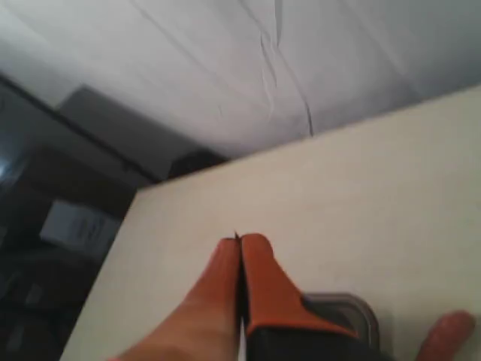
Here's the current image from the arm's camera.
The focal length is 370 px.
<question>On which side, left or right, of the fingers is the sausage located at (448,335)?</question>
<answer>right</answer>
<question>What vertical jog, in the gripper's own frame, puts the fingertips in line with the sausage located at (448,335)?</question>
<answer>down 0.213 m</answer>
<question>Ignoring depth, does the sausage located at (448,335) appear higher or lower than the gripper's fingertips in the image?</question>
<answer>lower</answer>
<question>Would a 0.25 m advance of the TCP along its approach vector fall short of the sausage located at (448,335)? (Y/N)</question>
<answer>N</answer>
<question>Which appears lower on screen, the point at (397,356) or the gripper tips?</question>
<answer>the point at (397,356)</answer>
